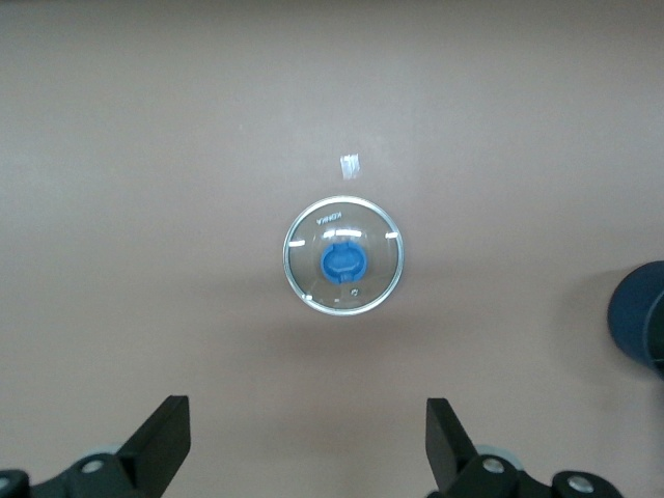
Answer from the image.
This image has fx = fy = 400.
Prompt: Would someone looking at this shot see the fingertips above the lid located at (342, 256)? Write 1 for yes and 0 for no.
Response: 0

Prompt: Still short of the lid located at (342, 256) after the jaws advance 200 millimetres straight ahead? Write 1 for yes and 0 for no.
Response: 1

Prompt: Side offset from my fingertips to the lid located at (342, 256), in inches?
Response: 0.8 inches right

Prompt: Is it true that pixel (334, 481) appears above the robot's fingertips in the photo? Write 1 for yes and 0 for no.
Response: 0

